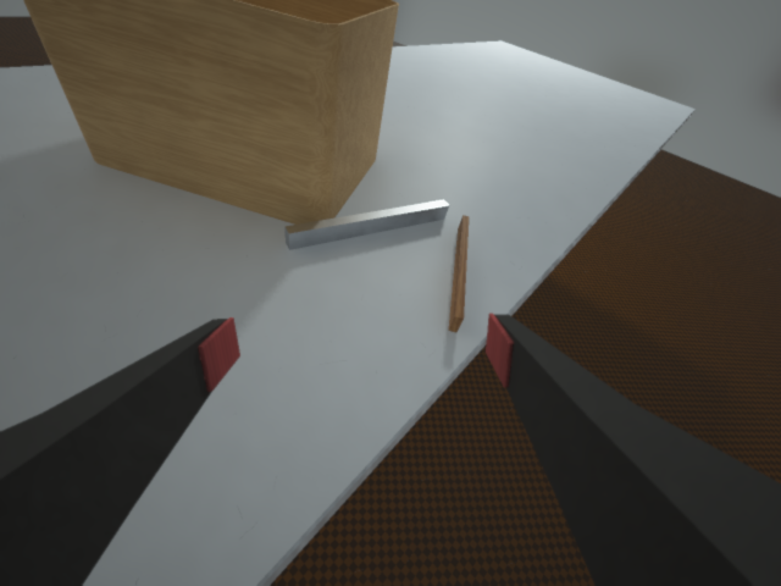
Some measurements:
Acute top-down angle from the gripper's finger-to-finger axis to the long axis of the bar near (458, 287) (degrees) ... 79
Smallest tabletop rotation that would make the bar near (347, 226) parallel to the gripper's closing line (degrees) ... 29
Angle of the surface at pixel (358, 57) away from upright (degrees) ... 0
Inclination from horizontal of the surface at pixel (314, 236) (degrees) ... 89
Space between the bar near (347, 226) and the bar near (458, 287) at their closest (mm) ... 24
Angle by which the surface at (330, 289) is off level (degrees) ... 0
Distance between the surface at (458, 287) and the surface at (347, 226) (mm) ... 144
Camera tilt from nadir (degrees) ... 45
